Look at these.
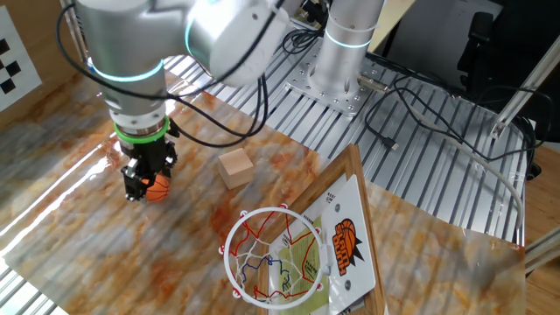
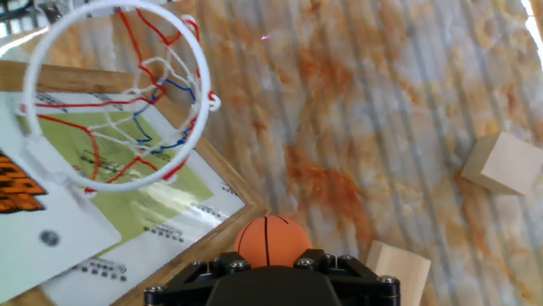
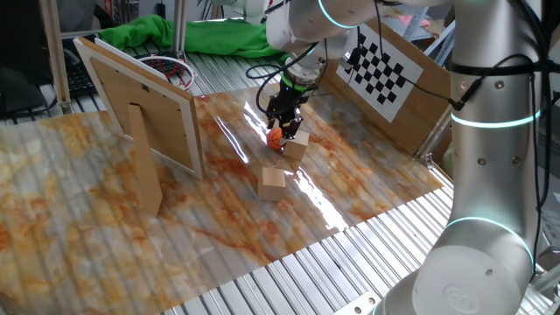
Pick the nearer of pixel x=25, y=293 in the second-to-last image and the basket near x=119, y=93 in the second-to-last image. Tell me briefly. pixel x=25, y=293 in the second-to-last image
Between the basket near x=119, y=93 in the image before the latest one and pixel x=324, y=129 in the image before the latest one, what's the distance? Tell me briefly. My estimate is 268 mm.
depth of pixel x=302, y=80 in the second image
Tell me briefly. That's 538 mm.
